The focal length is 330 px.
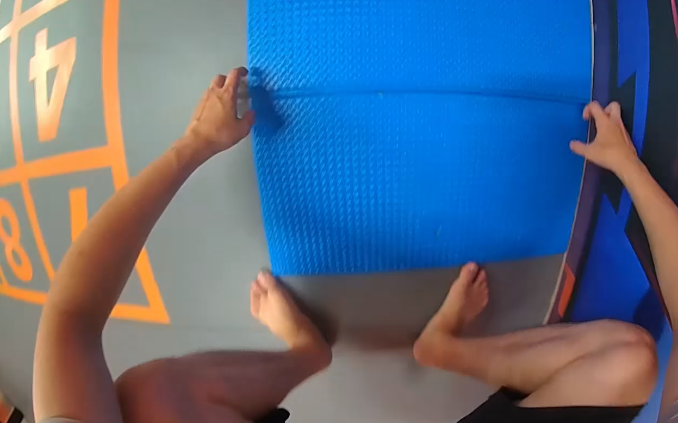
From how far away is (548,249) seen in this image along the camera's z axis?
60.4 cm

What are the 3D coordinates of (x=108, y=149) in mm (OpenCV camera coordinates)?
(-449, -117, 523)

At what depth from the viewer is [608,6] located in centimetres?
36.2

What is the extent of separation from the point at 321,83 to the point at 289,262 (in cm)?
31.8

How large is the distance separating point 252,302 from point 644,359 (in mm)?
651

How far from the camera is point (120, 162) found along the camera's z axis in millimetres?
535

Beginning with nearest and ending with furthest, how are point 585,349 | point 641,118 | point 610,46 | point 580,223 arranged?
point 585,349 → point 641,118 → point 610,46 → point 580,223

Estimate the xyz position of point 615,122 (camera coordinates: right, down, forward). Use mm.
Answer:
(421, -142, 369)

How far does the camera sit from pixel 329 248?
59.2 centimetres

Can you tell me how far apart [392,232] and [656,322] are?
0.48 m

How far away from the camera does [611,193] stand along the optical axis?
0.45 metres

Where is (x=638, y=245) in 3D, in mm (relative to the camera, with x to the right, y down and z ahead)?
(481, 55, 377)

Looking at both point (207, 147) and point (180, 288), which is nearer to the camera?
point (207, 147)

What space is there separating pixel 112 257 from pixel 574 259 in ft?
2.57

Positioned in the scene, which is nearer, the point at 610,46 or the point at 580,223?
the point at 610,46

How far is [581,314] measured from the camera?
0.55 metres

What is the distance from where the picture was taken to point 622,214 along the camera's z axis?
42.3 centimetres

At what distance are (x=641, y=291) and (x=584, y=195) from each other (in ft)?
0.80

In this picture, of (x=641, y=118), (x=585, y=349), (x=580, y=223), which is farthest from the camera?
(x=580, y=223)

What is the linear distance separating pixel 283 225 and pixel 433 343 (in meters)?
0.36

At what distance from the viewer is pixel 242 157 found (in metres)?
0.54

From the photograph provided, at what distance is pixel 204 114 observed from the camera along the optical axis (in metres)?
0.38
